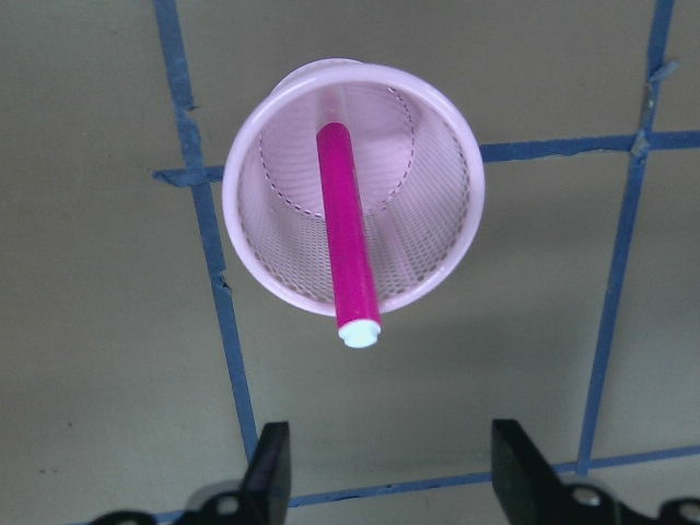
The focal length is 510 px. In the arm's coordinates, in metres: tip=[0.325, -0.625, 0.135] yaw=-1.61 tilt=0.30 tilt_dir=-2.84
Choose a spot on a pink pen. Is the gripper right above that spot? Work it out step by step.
Pink pen: at (358, 317)
Spot straight below the gripper: (346, 267)
Error right in the image ≈ -0.005 m, ignoring height (the point only appears right of the landing spot because of the viewpoint)
Error up in the image ≈ 0.030 m, ignoring height (the point only appears below the landing spot because of the viewpoint)
Image right, in the arm's axes = (cos(yaw), sin(yaw)) = (cos(-1.61), sin(-1.61)) = (-0.039, -0.999)
Image up, in the arm's axes = (-sin(yaw), cos(yaw)) = (0.999, -0.039)
Move = error right × image right + error up × image up = -0.005 × (-0.039, -0.999) + 0.030 × (0.999, -0.039) = (0.030, 0.004) m
New position = tip + move = (0.325, -0.625) + (0.030, 0.004) = (0.355, -0.621) m
Distance to move = √(0.030² + 0.004²) = 0.030 m
Lined up (within 0.02 m)? 0.030 ≥ 0.02, so no
